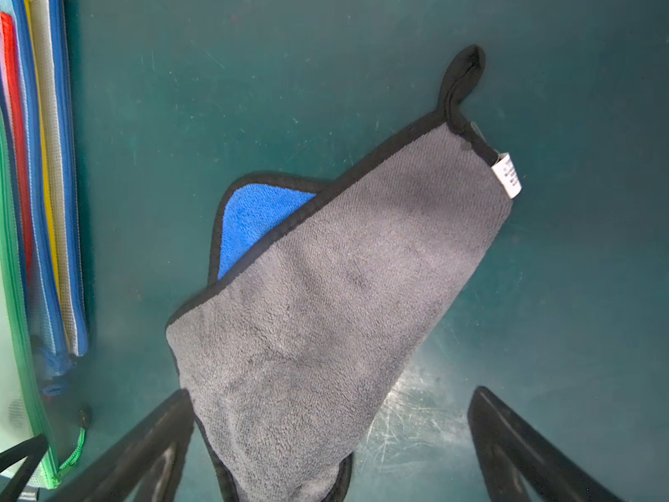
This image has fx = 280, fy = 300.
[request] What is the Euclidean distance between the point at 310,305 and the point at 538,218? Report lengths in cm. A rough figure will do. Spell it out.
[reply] Sixteen centimetres
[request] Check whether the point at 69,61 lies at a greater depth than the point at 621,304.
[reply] Yes
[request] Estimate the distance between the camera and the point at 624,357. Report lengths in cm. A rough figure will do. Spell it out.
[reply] Eighteen centimetres
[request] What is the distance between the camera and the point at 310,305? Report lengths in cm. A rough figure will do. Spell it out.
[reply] Twenty-one centimetres
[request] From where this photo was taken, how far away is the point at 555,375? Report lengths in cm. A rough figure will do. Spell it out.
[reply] Nineteen centimetres
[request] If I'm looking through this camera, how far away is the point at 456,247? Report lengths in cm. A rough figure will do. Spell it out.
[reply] Nineteen centimetres
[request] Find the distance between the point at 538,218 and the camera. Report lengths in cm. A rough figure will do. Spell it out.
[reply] Eighteen centimetres
